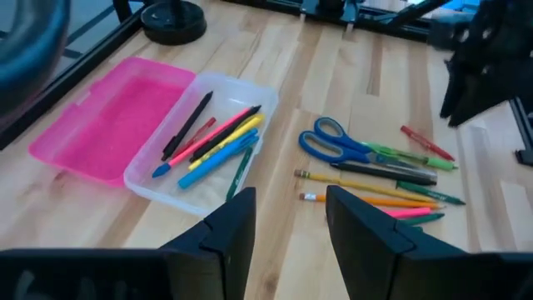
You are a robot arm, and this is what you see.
Q1. Between the orange pencil seen at (311,197) and the pink highlighter seen at (411,212), which would max() with key set to pixel x return, the pink highlighter seen at (411,212) or the orange pencil seen at (311,197)?
A1. the pink highlighter

Q2. If you stood in front of the camera looking at it, would the pink highlighter seen at (411,212) be on your right?
A2. no

